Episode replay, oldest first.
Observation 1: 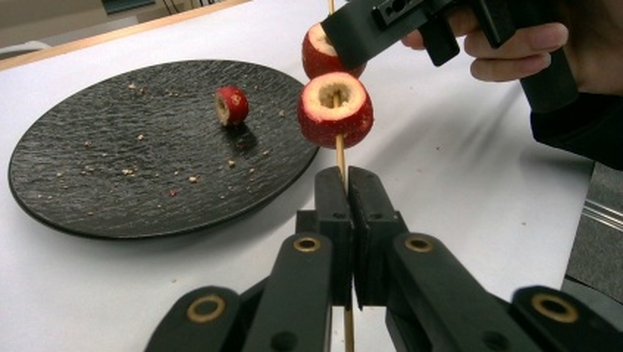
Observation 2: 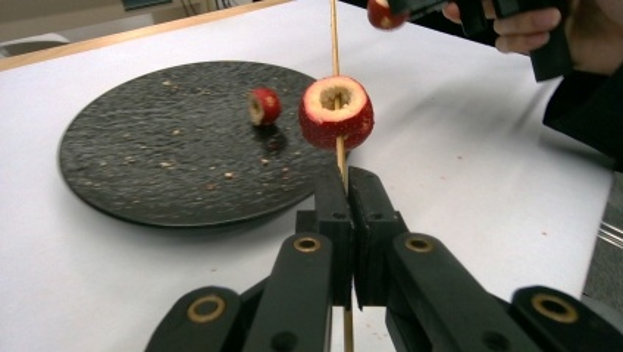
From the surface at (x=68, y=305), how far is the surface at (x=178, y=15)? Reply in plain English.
Estimated: 153.7 centimeters.
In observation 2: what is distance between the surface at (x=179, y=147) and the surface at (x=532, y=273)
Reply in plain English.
The distance is about 24.6 centimeters.
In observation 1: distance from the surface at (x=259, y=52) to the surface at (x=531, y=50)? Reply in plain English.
They're about 28.8 centimeters apart.
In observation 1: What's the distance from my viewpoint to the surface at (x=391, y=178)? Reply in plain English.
That's 22.7 centimeters.
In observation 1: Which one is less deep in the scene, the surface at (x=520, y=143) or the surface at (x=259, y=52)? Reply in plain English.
The surface at (x=520, y=143).
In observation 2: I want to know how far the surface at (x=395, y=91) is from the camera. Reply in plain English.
It's 34.0 centimeters away.
